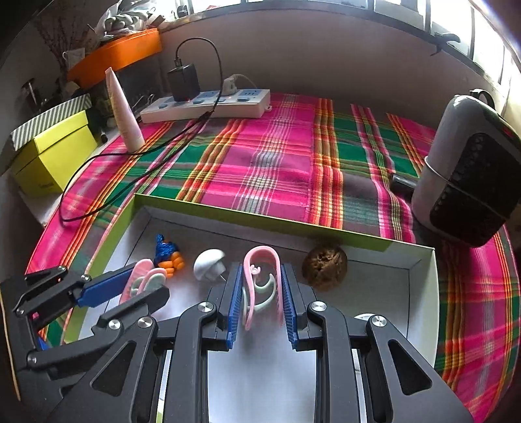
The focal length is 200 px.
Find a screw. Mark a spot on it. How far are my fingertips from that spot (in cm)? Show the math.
Where the fingertips would meet: pixel (260, 273), depth ≈ 12.9 cm
Screw: pixel (208, 264), depth ≈ 12.2 cm
Forward = object depth − fingertip depth = 12.2 − 12.9 = -0.7 cm
Right of the fingertips ≈ -3.3 cm
Down from the fingertips ≈ -0.8 cm
Distance = √(forward² + right² + down²) = √((-0.7)² + (-3.3)² + (-0.8)²) = 3.5 cm
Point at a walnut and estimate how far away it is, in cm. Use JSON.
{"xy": [323, 265], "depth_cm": 11.2}
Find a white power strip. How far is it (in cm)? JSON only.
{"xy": [208, 104], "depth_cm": 27.7}
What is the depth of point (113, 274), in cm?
10.6
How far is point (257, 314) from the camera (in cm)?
12.1
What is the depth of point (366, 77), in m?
0.301
